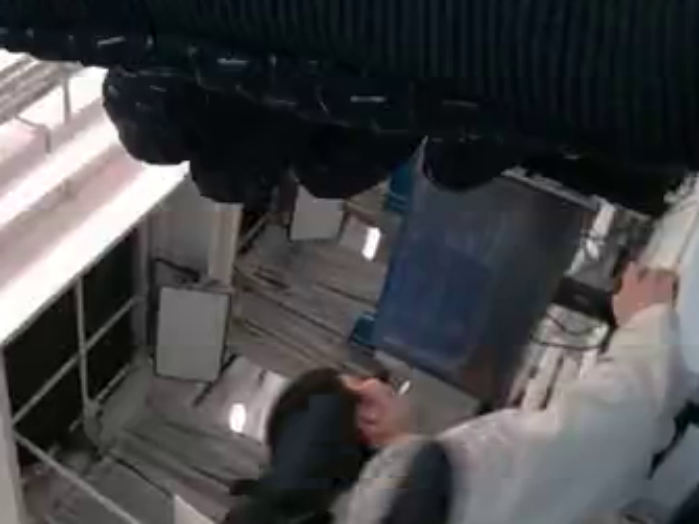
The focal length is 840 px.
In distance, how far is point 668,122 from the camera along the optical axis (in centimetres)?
6.7

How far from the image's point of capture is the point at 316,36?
0.235 feet

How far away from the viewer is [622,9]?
0.064 metres

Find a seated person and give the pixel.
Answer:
(556, 510)

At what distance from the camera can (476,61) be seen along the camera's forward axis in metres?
0.068

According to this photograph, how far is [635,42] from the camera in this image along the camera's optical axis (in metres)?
0.064

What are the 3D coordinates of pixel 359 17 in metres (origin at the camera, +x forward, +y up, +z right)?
(0.069, 0.020, 0.001)

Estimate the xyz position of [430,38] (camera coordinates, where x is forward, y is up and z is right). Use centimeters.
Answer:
(6.9, 1.8, 0.6)

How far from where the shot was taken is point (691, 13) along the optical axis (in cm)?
6.2

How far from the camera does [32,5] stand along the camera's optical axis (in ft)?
0.255

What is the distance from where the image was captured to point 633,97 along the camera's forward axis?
6.6cm
